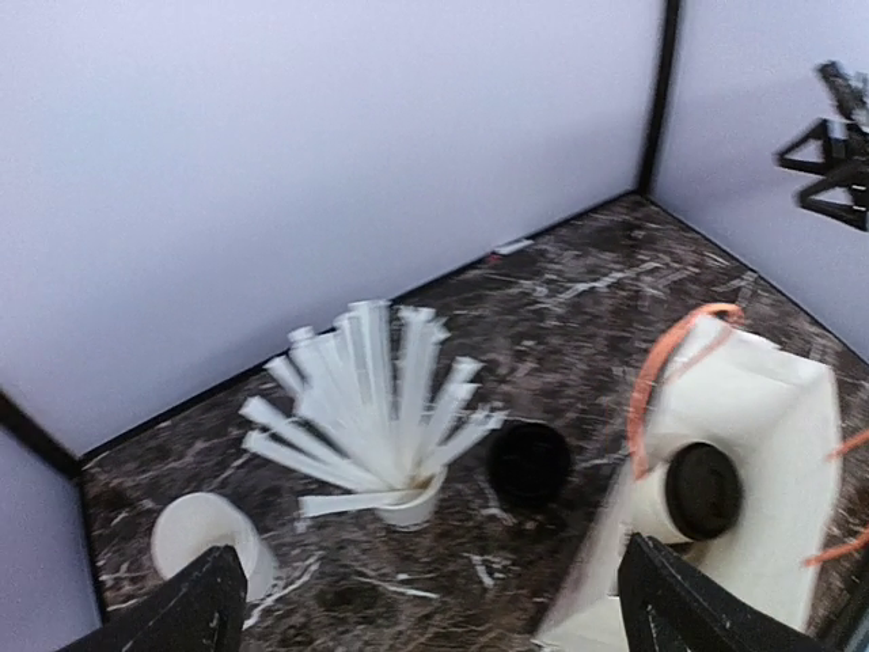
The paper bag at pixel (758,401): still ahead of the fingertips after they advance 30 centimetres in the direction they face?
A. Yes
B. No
B
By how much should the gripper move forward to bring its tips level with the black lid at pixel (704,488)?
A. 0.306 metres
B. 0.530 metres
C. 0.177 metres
C
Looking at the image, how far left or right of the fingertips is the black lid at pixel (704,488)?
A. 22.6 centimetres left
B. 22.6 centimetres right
B
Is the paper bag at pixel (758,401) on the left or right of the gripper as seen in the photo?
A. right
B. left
A
